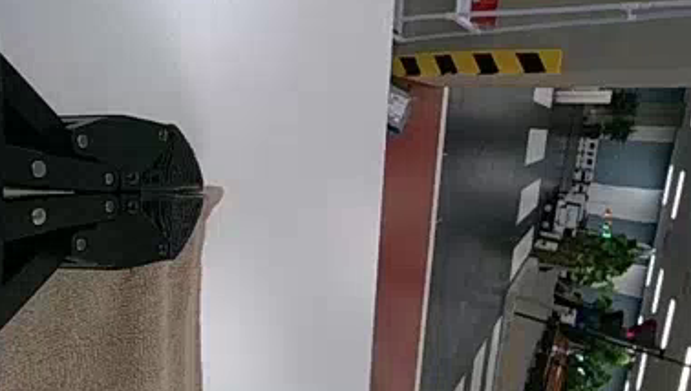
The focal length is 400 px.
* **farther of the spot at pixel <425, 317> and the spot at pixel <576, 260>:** the spot at pixel <576, 260>
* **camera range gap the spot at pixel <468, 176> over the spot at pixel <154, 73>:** 11.5 feet
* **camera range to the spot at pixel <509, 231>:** 18.9 feet
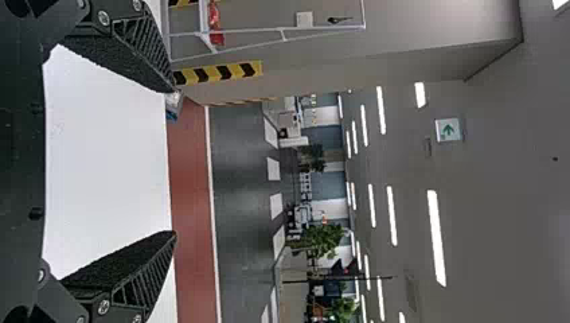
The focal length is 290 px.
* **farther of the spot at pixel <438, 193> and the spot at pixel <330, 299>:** the spot at pixel <330, 299>
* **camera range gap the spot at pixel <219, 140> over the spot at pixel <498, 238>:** 3.8 feet
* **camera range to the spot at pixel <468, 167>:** 9.8 feet
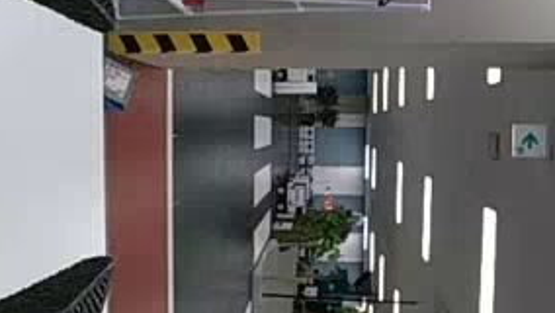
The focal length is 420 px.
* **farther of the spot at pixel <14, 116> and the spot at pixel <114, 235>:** the spot at pixel <114, 235>
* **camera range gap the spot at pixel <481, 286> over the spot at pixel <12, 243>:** 11.9 feet
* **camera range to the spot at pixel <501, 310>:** 12.2 feet
